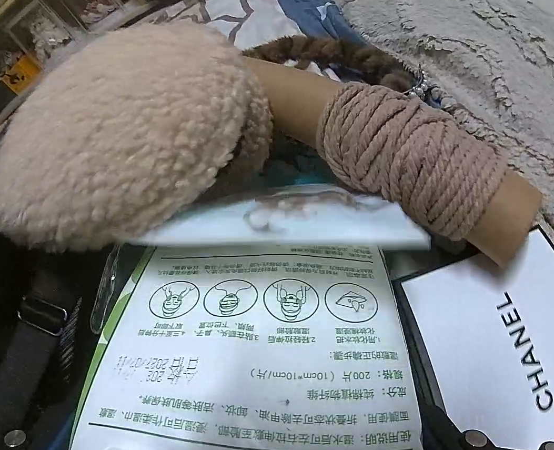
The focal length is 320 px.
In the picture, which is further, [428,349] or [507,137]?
[507,137]

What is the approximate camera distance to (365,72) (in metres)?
0.272

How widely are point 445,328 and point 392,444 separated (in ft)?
0.228

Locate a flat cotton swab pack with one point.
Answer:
[295,225]

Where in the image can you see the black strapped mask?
(6,306)

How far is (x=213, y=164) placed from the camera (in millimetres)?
118

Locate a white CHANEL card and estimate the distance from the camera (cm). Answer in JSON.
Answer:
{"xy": [516, 348], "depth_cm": 10.0}

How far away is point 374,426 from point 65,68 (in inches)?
7.13

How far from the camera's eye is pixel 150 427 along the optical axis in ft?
0.223

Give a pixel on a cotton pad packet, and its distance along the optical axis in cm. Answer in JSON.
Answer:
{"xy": [259, 390], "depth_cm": 7.9}

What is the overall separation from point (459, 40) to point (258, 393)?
0.278 m

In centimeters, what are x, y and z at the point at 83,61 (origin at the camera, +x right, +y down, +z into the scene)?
(-8.1, -7.7, 11.2)

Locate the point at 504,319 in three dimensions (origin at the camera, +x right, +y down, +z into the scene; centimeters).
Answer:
(9.9, 3.5, 11.1)

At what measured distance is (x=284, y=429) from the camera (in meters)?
0.070

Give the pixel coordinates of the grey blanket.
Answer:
(506, 22)

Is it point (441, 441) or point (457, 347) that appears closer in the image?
point (441, 441)

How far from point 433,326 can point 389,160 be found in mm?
73

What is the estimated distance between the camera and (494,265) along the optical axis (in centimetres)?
12.9

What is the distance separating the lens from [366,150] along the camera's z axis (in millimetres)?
140

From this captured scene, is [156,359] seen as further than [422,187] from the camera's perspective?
No

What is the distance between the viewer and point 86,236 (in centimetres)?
10.2

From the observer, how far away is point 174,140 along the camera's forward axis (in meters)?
0.105
